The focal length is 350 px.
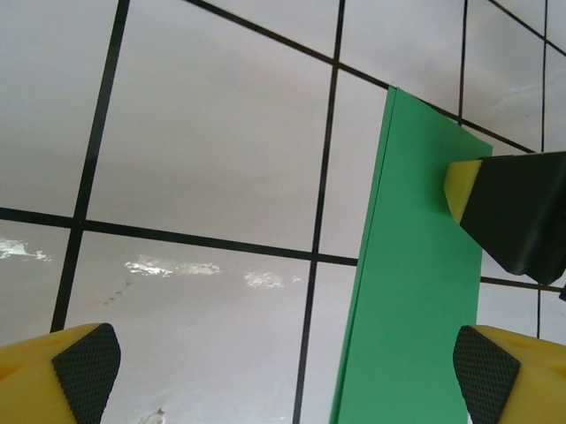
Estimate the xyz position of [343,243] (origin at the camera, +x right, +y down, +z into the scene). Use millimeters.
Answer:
(31, 15, 176)

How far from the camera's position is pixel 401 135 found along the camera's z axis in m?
0.199

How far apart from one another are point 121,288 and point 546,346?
128mm

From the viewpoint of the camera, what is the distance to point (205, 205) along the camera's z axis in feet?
0.474

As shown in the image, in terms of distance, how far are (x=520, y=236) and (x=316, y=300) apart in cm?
10.0

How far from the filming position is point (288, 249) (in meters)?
0.161

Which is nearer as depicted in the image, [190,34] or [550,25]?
[190,34]

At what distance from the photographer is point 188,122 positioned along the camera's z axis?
5.63 inches

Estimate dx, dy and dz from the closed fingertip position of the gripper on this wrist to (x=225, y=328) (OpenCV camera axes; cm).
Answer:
(-2.5, 1.3, 5.1)

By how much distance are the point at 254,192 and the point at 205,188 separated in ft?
0.071

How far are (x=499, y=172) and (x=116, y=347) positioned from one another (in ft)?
0.575

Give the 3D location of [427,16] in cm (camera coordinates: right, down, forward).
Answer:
(9.1, -12.4, 21.7)

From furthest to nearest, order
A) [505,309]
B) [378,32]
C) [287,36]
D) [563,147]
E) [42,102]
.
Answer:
[563,147] → [505,309] → [378,32] → [287,36] → [42,102]

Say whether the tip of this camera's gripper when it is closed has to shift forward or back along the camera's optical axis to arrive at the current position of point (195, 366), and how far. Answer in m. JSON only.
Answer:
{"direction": "forward", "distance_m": 0.045}

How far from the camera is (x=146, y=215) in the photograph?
133mm

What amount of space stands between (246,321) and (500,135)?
220mm

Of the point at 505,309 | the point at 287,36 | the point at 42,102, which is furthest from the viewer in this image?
the point at 505,309

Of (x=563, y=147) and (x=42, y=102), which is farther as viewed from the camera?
(x=563, y=147)

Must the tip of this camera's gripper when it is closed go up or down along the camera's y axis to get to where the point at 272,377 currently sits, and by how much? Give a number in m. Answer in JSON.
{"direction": "down", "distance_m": 0.038}

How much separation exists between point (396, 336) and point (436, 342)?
33 mm

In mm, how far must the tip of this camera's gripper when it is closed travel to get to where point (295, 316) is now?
68

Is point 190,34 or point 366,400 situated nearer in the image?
point 190,34

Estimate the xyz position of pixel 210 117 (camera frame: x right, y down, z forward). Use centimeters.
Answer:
(-3.0, -4.1, 14.8)

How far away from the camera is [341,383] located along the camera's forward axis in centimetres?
17.0

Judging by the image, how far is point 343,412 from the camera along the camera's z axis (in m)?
0.169

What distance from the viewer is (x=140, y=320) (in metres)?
0.130

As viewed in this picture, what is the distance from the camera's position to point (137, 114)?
13.4cm
